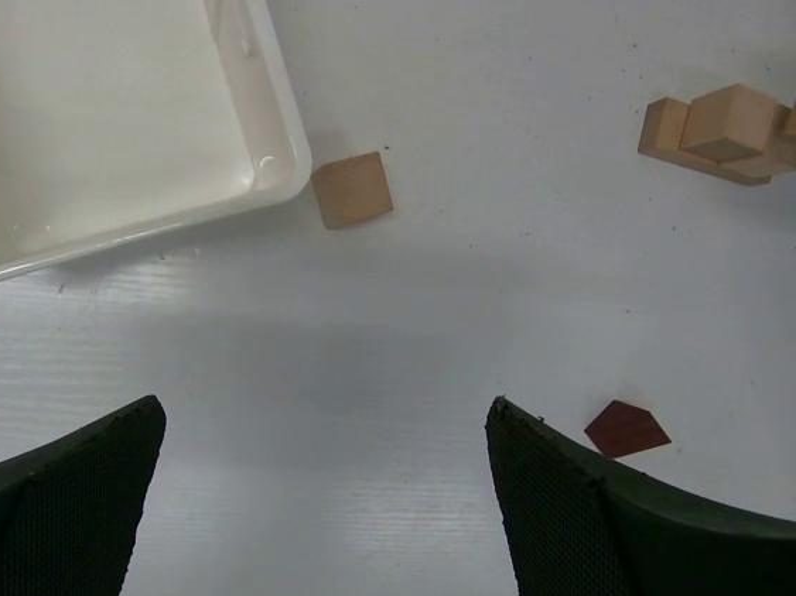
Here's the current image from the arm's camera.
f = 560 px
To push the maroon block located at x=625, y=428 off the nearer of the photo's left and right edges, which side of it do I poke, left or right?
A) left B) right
A) left

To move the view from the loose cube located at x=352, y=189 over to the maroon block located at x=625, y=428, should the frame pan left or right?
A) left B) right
B) right

